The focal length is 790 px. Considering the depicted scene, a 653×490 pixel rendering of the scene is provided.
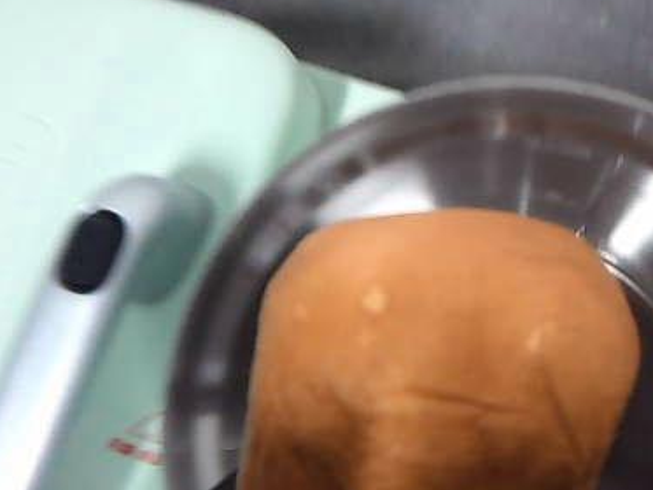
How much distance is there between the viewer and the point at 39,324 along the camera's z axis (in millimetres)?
209

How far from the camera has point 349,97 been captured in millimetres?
285

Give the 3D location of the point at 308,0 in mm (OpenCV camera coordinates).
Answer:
(-7, -107, 360)

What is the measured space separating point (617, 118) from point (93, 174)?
15.8 cm

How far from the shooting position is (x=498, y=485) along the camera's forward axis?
83mm

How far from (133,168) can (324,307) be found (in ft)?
0.571

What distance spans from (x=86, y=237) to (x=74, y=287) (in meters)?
0.013

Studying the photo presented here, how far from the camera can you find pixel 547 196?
18.2cm

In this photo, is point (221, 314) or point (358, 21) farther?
point (358, 21)

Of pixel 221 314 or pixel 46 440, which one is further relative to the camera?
pixel 46 440

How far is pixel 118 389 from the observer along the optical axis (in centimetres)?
23.5

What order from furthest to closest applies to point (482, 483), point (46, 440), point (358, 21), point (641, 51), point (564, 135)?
point (358, 21)
point (641, 51)
point (46, 440)
point (564, 135)
point (482, 483)

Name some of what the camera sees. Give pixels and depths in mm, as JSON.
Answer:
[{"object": "potato", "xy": [429, 450], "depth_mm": 83}]

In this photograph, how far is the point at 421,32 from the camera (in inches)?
13.58

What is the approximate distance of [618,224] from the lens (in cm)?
17.9

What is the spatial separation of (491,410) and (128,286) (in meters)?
0.142

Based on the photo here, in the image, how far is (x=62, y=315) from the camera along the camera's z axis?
20.8 cm

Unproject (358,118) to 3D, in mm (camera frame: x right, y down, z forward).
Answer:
(7, -29, 183)
